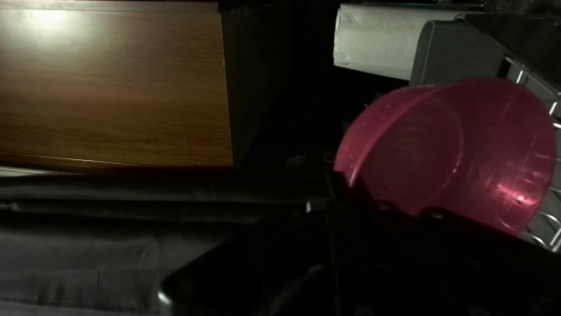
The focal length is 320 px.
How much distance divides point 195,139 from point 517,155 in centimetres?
67.0

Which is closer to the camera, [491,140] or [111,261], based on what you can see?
[491,140]

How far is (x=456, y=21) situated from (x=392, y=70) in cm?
24.9

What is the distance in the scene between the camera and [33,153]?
837 millimetres

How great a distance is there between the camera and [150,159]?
2.623 ft

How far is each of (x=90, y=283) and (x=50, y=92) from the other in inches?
19.21

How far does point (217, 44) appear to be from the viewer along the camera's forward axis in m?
0.644

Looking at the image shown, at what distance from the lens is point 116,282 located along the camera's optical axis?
1.630ft

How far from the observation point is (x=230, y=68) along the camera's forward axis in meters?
0.697

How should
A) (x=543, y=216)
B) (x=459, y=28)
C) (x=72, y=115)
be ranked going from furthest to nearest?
(x=72, y=115)
(x=459, y=28)
(x=543, y=216)

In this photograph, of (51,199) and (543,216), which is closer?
(543,216)

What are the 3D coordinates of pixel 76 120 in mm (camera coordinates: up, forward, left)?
(93, 772, 496)

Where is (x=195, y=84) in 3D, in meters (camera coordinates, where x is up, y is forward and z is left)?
(0.160, 0.690, 0.189)

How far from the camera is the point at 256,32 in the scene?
0.889 metres

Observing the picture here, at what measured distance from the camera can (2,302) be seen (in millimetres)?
498

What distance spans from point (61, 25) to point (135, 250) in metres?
0.503

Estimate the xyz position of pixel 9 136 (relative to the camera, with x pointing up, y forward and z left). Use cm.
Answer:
(5.8, 82.0, 69.6)

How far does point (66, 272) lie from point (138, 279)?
0.391 feet

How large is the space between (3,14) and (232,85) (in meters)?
0.491

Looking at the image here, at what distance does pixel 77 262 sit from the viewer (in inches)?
20.06

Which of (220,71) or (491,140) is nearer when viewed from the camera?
(491,140)

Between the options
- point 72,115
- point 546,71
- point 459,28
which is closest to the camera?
point 546,71

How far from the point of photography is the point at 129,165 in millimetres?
815
